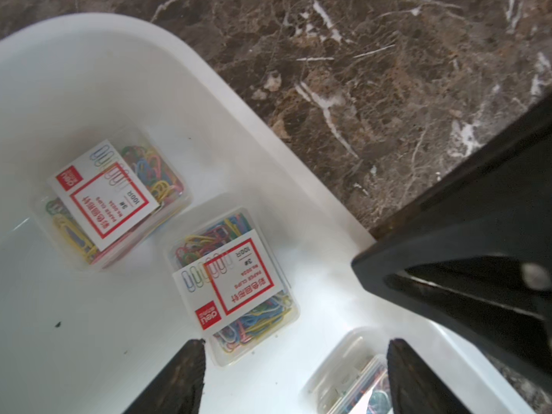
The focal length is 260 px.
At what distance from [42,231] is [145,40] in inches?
4.85

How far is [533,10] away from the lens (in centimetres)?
22.6

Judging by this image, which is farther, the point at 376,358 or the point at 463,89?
the point at 463,89

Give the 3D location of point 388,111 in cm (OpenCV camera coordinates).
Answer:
(8.9, -7.0, 19.8)

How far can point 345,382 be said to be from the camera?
0.465ft

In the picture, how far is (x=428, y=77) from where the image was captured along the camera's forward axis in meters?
0.206

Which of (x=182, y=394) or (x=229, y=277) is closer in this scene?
(x=182, y=394)

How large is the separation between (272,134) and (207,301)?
0.087m

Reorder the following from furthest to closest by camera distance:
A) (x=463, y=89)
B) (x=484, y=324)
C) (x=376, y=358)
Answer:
1. (x=463, y=89)
2. (x=376, y=358)
3. (x=484, y=324)

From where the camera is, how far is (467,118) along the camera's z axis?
20.2 cm

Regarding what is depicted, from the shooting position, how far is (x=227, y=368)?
154mm

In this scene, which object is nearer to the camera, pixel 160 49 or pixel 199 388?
pixel 199 388

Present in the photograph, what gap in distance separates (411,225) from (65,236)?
16.7 centimetres

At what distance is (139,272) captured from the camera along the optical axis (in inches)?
6.36

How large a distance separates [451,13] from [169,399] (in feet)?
1.038

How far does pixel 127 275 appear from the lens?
6.33 inches

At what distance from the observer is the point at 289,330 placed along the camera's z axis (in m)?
0.161

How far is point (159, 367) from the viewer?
0.152 meters

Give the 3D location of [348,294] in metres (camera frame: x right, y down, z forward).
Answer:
(0.048, 0.054, 0.167)

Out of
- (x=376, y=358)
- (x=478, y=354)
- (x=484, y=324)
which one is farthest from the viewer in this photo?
(x=376, y=358)

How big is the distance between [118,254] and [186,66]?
101mm

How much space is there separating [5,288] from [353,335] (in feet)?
0.666

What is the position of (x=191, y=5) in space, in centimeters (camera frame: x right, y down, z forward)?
(-6.3, -14.4, 20.2)
